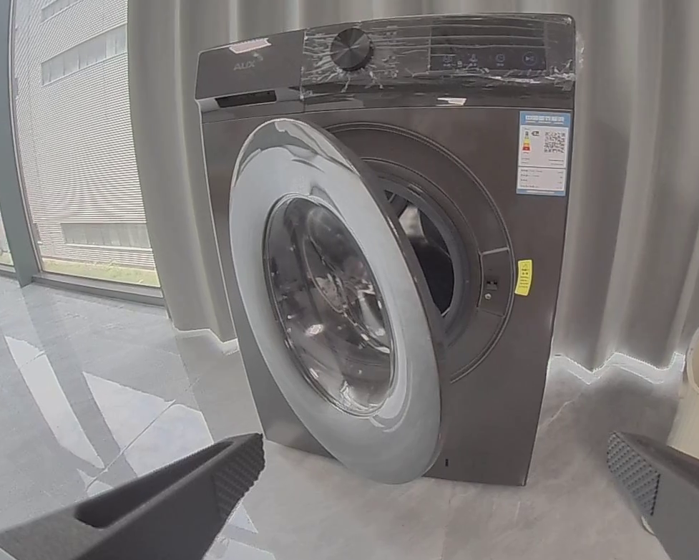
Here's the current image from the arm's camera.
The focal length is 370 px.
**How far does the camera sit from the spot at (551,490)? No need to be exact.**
Approx. 64 centimetres.

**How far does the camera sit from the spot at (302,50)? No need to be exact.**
Approx. 48 centimetres.

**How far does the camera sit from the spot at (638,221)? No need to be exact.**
Approx. 76 centimetres.

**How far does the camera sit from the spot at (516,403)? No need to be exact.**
Approx. 57 centimetres.

